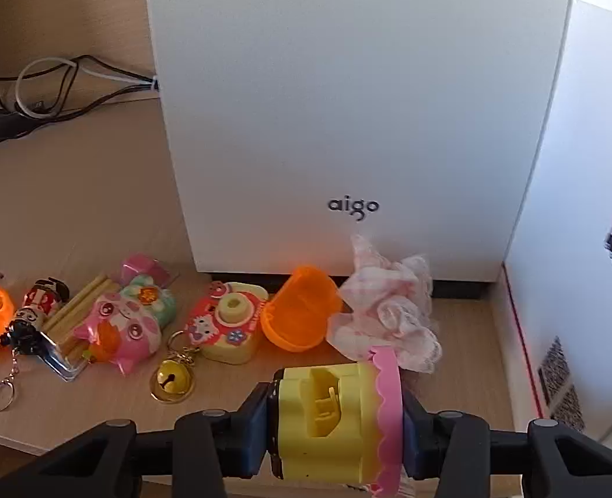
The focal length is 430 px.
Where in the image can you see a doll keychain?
(34, 317)

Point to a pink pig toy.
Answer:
(128,323)

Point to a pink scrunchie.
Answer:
(390,305)

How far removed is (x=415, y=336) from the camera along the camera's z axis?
22.3 centimetres

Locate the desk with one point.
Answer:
(52, 223)

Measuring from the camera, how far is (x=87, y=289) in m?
0.265

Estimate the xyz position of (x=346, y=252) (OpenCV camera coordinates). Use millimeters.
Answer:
(25, 2, 262)

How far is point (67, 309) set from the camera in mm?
252

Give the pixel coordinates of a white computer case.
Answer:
(355, 72)

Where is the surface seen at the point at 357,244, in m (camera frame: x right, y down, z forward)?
(0.030, -0.003, 0.250)

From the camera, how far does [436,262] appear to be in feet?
0.869

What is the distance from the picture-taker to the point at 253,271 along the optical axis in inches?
10.92

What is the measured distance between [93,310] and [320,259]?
0.144 m

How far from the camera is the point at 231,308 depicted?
0.251 meters

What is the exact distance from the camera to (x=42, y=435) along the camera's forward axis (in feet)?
0.679

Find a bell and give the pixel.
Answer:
(174, 378)

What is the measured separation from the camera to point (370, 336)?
0.228m
